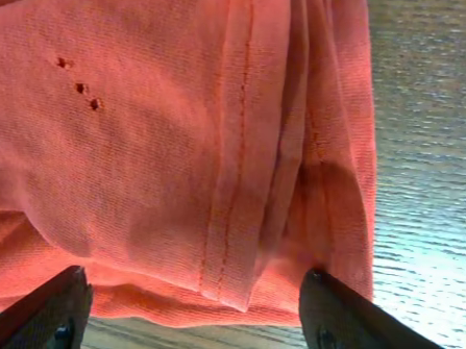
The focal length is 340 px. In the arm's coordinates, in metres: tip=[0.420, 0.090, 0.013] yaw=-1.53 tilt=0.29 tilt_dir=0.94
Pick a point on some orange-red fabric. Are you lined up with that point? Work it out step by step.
Orange-red fabric: at (119, 118)
Spot straight below the gripper: (195, 278)
Offset right in the image ~ -0.024 m
Offset up in the image ~ 0.045 m
Image right, in the arm's axes = (cos(yaw), sin(yaw)) = (cos(-1.53), sin(-1.53)) = (0.041, -0.999)
Image up, in the arm's axes = (-sin(yaw), cos(yaw)) = (0.999, 0.041)
Move = offset right * image right + offset up * image up = -0.024 * (0.041, -0.999) + 0.045 * (0.999, 0.041) = (0.044, 0.026) m
Goal = tip + move = (0.420, 0.090) + (0.044, 0.026) = (0.464, 0.116) m
Length of the move = sqrt(0.044**2 + 0.026**2) = 0.051 m
Lined up (within 0.02 m)? 0.051 >= 0.02, so no
